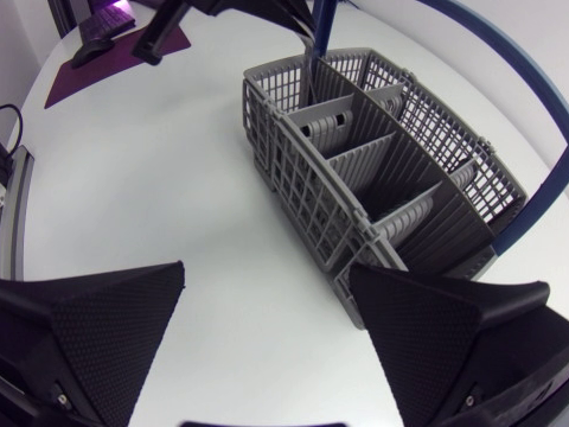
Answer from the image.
Between the spot at pixel (215, 229) and the basket seen at (377, 166), the distance is 6in.
From where the picture was taken, the basket seen at (377, 166) is about 8in away.
The range from the camera to the spot at pixel (241, 199) is 11in.
Seen from the camera, the spot at pixel (339, 128) lies at a depth of 9in.
The spot at pixel (426, 37) appears at a camera distance of 20in.
